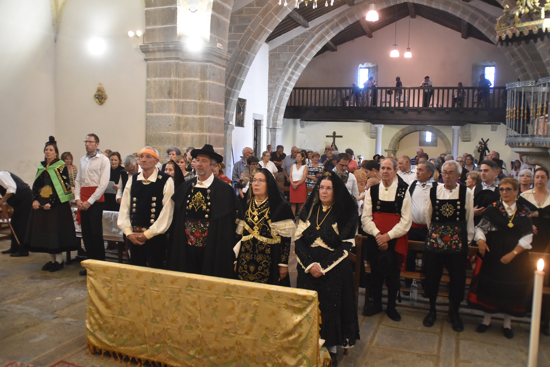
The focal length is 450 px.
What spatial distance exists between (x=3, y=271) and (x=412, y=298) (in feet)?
14.9

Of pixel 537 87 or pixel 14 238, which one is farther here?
pixel 537 87

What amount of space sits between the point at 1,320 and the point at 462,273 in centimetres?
395

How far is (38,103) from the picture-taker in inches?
312

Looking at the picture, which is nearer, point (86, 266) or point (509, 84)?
point (86, 266)

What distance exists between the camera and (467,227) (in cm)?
394

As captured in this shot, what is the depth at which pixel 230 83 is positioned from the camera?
10.4 meters

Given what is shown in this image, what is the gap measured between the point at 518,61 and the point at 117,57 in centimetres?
1153

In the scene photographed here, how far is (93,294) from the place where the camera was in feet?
10.6

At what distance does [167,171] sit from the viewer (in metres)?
4.92

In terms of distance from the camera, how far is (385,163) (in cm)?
401

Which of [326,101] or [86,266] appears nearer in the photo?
[86,266]

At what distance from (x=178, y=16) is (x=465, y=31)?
48.2 feet

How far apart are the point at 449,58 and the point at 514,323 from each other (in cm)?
1761

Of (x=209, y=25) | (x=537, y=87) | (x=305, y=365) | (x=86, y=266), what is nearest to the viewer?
(x=305, y=365)

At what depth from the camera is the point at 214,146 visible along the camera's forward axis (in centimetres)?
746

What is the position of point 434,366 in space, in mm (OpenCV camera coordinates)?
(1117, 1285, 3170)

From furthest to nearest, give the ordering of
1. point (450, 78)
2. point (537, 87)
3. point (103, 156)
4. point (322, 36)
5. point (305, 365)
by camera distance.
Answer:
1. point (450, 78)
2. point (322, 36)
3. point (537, 87)
4. point (103, 156)
5. point (305, 365)

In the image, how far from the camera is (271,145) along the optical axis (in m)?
14.6

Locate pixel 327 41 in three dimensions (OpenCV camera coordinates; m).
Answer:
(1.73, -4.68, 14.87)

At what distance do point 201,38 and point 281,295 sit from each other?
5.34 metres

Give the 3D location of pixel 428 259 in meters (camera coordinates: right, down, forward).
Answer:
(1.35, 0.67, 3.98)

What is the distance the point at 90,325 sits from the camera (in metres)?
3.28
